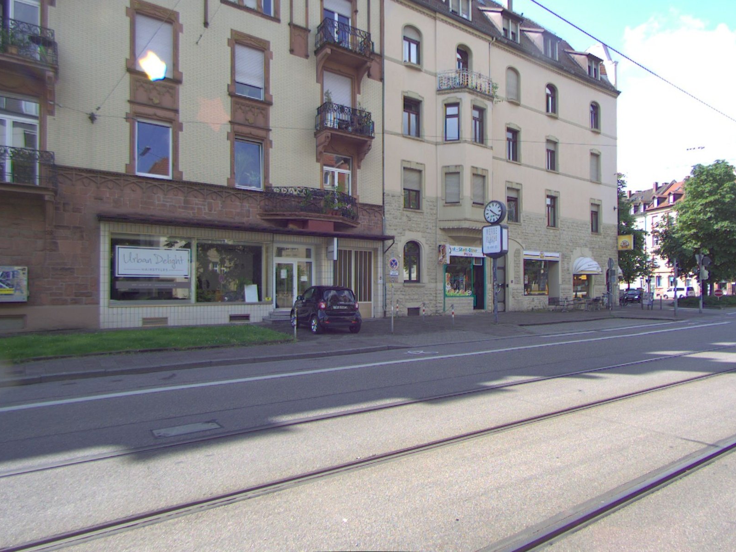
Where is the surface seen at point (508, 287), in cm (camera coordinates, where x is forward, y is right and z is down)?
(2649, 825, 66)

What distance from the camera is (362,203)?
2087 centimetres

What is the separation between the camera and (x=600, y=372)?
7936mm

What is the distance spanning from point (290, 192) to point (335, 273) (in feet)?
13.0

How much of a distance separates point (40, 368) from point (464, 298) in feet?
63.9

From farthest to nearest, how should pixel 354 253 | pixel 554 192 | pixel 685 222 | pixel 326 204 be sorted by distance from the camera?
pixel 685 222
pixel 554 192
pixel 354 253
pixel 326 204

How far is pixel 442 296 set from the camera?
23293mm

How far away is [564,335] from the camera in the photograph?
15313 mm

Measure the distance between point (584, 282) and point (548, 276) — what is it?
3.75 metres

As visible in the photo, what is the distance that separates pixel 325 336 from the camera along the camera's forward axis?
43.6 ft

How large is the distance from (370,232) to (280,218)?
394 centimetres

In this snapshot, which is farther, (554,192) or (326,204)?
(554,192)

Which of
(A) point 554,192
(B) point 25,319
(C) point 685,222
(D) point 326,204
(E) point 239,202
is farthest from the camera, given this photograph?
(C) point 685,222

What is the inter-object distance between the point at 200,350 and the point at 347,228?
35.9 feet

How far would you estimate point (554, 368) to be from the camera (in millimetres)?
8276

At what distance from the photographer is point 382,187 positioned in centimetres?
2145

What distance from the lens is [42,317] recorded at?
46.1 ft

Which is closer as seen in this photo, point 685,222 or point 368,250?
point 368,250

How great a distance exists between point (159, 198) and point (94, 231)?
2371 millimetres

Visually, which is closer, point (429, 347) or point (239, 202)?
point (429, 347)

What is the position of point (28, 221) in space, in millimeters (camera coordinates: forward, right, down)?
(13940, -10418, -1610)

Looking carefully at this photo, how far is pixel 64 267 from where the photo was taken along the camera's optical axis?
14.4m

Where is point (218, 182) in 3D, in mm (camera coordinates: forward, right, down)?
(17132, -5640, -3402)
